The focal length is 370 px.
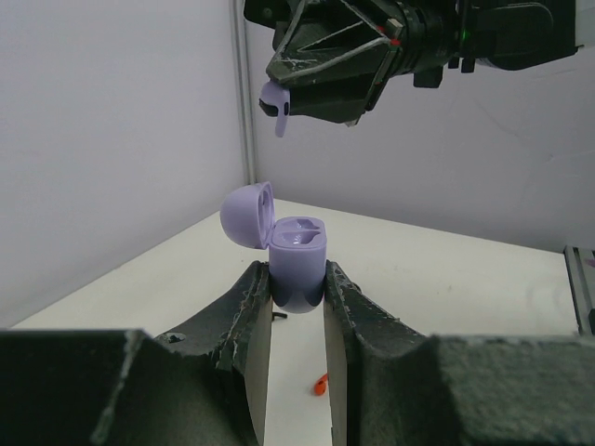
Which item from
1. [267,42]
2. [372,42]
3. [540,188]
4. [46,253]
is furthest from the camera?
[267,42]

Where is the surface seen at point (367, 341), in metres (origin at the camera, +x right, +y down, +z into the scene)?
(0.014, 0.022, 0.071)

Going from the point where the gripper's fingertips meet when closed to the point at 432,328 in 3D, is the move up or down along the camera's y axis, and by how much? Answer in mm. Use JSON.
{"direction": "down", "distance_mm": 121}

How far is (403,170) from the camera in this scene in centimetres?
78.3

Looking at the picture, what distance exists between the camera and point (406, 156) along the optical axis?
2.517ft

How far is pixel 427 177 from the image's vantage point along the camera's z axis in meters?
0.76

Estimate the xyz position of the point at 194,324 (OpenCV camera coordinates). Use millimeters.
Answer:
(-24, 22, 83)

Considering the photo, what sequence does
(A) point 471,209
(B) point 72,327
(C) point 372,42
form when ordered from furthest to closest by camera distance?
(A) point 471,209 → (B) point 72,327 → (C) point 372,42

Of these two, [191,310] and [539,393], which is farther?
[191,310]

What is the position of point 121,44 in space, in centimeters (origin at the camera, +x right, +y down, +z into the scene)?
(-29.2, -30.2, 59.7)

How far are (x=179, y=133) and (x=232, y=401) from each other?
0.74 meters

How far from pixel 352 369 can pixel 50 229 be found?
631mm

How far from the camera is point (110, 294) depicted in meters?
0.58

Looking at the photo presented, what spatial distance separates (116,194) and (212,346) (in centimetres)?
65.9

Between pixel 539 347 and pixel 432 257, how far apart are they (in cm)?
66.1

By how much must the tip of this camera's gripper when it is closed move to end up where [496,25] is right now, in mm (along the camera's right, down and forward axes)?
(147, -166, 117)

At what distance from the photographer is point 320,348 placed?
467 millimetres

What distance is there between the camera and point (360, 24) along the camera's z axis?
0.23 m

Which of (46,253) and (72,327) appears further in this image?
(46,253)

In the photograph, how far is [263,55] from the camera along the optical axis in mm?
835

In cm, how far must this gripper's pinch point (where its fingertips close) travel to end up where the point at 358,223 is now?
65.0

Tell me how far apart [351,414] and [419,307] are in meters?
0.51

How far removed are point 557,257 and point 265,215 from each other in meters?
0.70

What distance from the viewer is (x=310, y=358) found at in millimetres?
453

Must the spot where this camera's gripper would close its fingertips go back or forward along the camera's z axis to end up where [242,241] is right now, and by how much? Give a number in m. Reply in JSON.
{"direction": "back", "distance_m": 0.021}

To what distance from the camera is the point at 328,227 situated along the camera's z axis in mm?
775

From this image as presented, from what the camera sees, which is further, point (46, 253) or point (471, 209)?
point (471, 209)
